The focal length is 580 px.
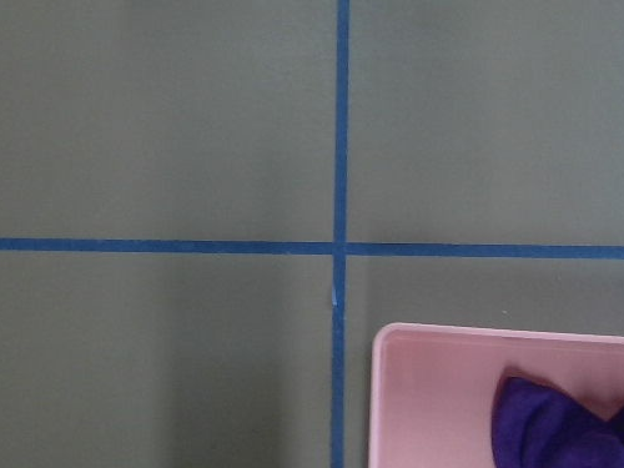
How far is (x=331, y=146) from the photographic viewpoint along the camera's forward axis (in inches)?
18.55

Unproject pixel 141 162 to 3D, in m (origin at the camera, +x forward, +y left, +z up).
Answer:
(0.480, 0.140, 0.059)

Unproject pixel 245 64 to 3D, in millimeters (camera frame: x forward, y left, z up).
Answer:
(486, 56, 143)

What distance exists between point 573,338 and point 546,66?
0.221m

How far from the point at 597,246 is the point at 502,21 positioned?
0.660 ft

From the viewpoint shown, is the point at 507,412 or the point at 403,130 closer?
the point at 507,412

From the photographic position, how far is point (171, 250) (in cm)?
46.7

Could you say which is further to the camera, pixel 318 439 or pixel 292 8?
pixel 292 8

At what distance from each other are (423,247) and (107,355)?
26.2 centimetres

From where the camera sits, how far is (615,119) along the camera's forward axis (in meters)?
0.458

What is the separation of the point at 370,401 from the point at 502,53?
30.2 cm

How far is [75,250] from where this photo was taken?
47.3cm

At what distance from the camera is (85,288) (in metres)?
0.467

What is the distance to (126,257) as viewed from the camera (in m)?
0.469

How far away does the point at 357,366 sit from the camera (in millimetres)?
444

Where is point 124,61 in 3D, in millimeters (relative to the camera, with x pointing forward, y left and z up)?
(494, 159, 146)

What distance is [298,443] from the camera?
0.439m

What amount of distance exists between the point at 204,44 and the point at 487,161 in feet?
0.841

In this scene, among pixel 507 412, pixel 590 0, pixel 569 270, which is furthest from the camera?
pixel 590 0

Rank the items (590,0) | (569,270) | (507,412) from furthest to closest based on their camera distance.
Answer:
(590,0), (569,270), (507,412)

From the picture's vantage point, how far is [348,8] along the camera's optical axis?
48.8cm

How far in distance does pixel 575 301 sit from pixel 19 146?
1.533ft

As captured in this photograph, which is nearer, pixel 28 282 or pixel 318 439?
pixel 318 439
